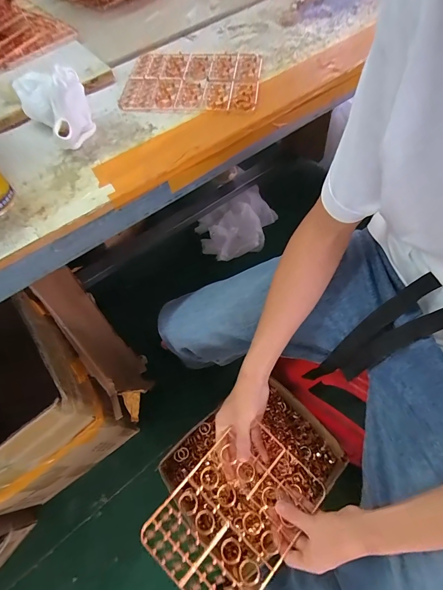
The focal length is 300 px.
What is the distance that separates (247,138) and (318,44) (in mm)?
247

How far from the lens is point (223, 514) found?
0.41 meters

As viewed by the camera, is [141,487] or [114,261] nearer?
[141,487]

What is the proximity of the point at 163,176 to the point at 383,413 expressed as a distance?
45.8 cm

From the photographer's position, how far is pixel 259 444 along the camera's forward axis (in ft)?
1.50

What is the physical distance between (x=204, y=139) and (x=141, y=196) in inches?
5.04

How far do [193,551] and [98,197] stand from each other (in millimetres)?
506

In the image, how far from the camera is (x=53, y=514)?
78.4cm

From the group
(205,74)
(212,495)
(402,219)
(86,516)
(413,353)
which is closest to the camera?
(402,219)

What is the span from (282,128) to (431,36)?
14.70 inches

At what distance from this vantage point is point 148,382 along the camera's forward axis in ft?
3.05

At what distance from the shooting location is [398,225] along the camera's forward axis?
340 mm

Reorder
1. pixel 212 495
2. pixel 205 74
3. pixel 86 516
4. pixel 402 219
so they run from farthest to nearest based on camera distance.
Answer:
1. pixel 86 516
2. pixel 205 74
3. pixel 212 495
4. pixel 402 219

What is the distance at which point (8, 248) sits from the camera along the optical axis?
38.0 centimetres

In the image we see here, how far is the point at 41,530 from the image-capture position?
76.4cm

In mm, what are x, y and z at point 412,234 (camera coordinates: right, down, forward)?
(205, -64, 333)

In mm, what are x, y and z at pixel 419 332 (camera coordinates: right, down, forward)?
(240, 46, 368)

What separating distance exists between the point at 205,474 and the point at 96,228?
400mm

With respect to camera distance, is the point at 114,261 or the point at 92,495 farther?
the point at 114,261

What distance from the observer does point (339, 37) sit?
1.921 feet

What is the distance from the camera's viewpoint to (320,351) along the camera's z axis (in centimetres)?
48.5

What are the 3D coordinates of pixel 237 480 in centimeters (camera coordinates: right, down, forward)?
(2.3, 27.6, 43.1)

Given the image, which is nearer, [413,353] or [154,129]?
[413,353]
